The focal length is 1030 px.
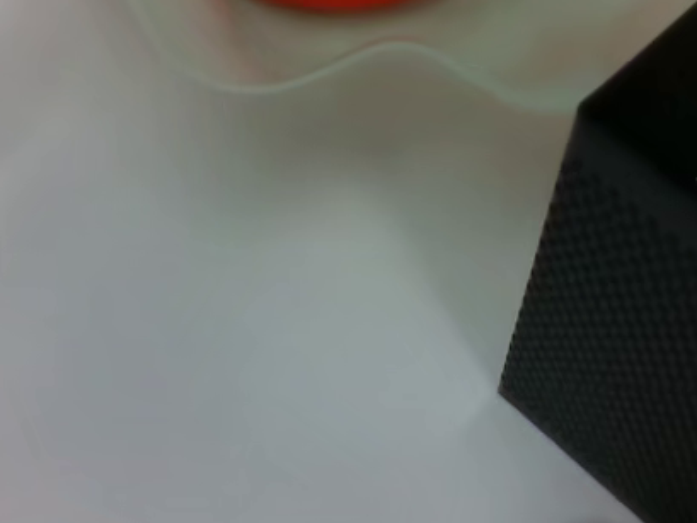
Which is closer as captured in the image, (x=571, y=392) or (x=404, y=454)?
(x=571, y=392)

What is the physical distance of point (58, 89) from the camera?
0.883 ft

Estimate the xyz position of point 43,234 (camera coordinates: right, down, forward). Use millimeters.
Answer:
(-72, -7, 251)

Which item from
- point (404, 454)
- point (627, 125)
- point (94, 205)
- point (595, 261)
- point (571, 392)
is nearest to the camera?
point (627, 125)

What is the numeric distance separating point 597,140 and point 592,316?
0.04m

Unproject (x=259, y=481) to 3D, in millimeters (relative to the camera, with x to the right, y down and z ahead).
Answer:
(-19, 47, 222)

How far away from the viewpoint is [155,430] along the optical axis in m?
0.23

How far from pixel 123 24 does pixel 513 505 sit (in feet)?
0.53

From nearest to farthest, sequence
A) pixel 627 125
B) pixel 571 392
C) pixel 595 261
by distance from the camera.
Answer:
pixel 627 125 → pixel 595 261 → pixel 571 392

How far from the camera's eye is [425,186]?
25.2 cm

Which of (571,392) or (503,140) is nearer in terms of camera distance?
(571,392)

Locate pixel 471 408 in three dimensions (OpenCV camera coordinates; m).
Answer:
(0.027, 0.032, 0.227)

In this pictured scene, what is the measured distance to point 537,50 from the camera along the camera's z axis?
26.7 cm

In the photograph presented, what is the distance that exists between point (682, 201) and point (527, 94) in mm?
139

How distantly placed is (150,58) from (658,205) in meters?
0.17

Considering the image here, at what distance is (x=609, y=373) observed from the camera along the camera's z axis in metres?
0.18

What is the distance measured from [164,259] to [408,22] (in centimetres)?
9.0

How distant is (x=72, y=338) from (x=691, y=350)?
143mm

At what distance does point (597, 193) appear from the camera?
13.9 cm

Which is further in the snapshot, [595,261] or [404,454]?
[404,454]

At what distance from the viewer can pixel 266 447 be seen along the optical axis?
0.738 feet

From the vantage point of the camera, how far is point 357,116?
0.26 m

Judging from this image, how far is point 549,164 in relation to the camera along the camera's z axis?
0.25 meters
